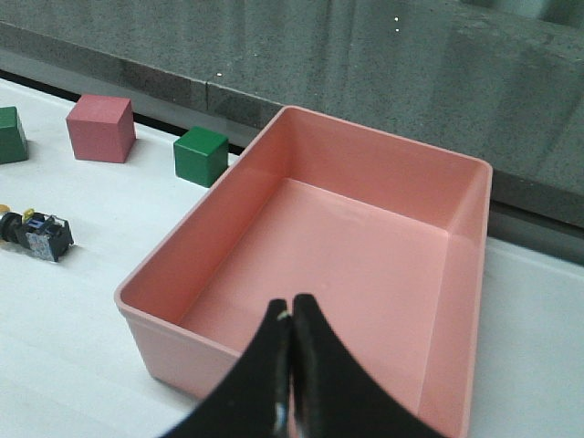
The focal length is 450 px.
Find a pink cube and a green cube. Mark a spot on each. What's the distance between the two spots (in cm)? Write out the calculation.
Pink cube: pixel (100, 120), depth ≈ 53.6 cm
Green cube: pixel (202, 150), depth ≈ 53.1 cm
Gap in the image plane ≈ 12.5 cm
Depth gap = 53.6 - 53.1 = 0.5 cm
Total distance = √(gap in the image plane² + depth gap²) = √(12.5² + 0.5²) = 12.5 cm
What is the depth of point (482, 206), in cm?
43.6
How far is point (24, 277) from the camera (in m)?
0.431
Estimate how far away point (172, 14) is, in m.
0.711
